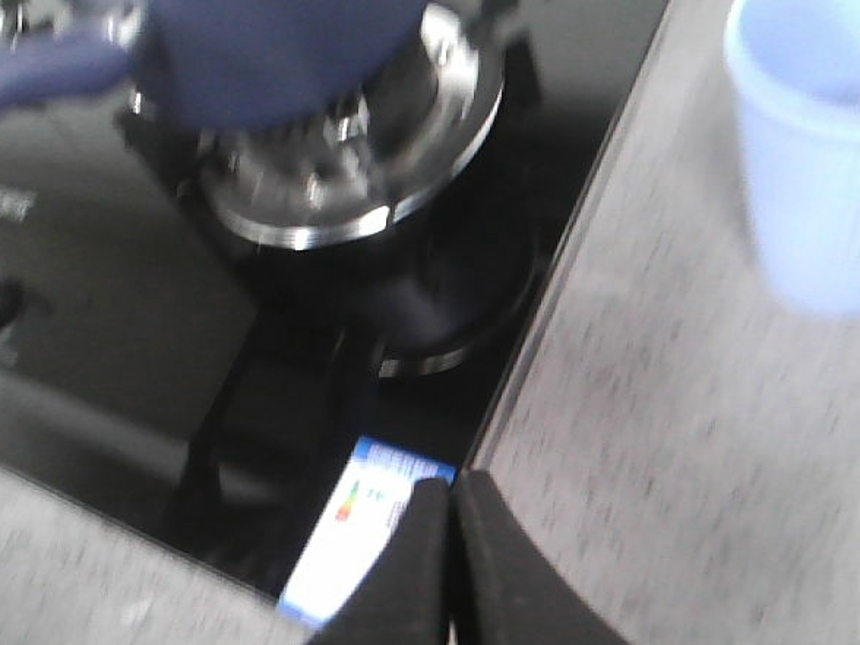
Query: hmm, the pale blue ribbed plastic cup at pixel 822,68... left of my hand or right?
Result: right
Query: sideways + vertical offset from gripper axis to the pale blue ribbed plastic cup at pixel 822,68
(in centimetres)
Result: 12.6 centimetres to the right, 6.9 centimetres up
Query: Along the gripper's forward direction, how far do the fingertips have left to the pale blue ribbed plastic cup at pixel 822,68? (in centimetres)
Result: 16.1 centimetres
